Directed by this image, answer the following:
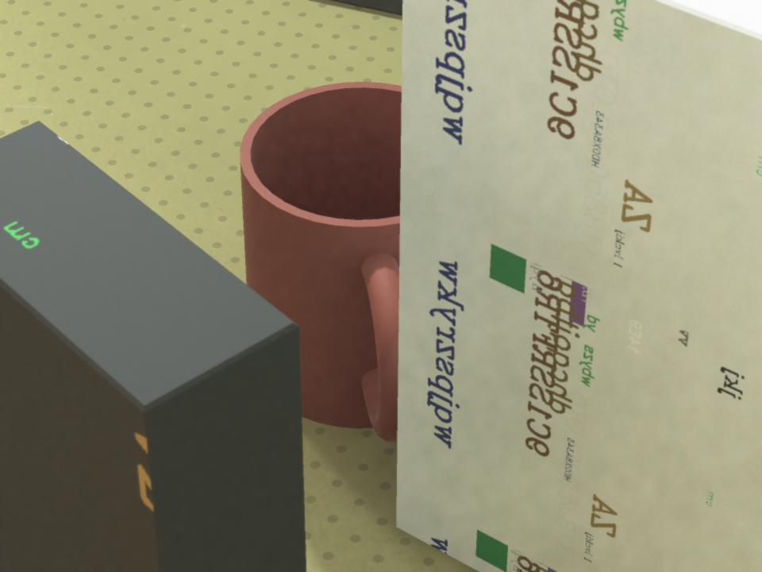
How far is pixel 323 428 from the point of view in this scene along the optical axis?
60.3 cm

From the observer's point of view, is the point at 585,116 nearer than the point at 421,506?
Yes

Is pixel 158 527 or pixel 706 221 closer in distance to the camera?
pixel 158 527

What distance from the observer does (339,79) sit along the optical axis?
739 mm

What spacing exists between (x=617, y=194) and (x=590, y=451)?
8.0cm

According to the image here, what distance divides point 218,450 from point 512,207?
122 mm

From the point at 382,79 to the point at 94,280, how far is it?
1.196 feet

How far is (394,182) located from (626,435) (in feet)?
0.517

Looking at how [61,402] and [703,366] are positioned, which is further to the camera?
[703,366]

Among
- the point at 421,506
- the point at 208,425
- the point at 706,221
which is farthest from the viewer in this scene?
the point at 421,506

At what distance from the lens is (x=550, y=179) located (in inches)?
18.20

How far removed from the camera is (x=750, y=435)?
18.40 inches

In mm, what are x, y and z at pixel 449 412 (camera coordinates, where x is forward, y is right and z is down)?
(530, 18, 33)

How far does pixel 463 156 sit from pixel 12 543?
0.442 ft

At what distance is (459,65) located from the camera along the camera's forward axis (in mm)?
460

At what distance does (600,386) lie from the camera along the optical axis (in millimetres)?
489

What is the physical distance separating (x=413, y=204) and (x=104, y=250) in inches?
4.70

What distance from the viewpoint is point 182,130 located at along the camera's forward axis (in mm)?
715

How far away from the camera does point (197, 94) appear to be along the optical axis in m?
0.732

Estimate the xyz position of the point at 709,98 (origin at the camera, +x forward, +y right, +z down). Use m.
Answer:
(0.422, 0.068, -0.038)

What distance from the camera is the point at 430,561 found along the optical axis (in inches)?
22.18

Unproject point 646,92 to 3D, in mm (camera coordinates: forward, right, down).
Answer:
(431, 56, -41)

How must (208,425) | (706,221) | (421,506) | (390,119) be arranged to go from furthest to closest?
(390,119) > (421,506) > (706,221) > (208,425)
